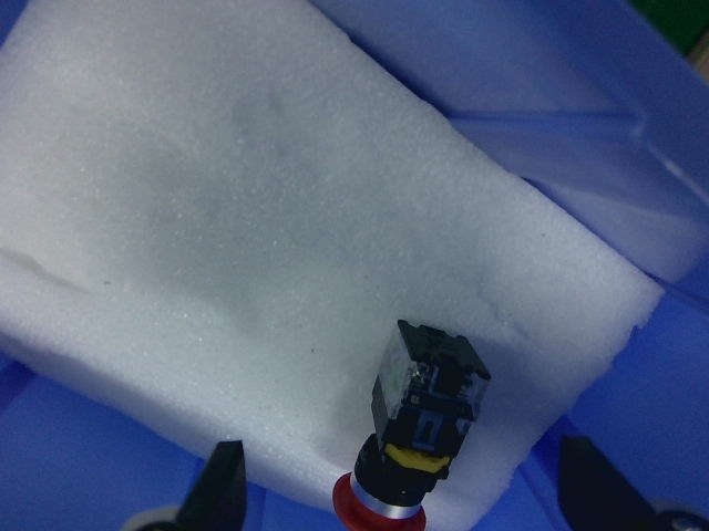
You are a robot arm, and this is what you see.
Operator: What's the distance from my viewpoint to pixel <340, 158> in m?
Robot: The camera is separated from pixel <340, 158> by 0.184 m.
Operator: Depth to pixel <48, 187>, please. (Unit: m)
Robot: The distance between the lens and pixel <48, 187> is 0.177 m.
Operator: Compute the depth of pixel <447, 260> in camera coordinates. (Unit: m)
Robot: In camera coordinates, pixel <447, 260> has a depth of 0.200 m.
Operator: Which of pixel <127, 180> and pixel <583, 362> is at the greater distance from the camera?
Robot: Of the pair pixel <127, 180> and pixel <583, 362>, the one farther out is pixel <583, 362>.
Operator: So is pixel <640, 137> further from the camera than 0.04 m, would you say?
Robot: Yes
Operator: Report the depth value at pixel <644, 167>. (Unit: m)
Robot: Pixel <644, 167> sits 0.098 m from the camera.
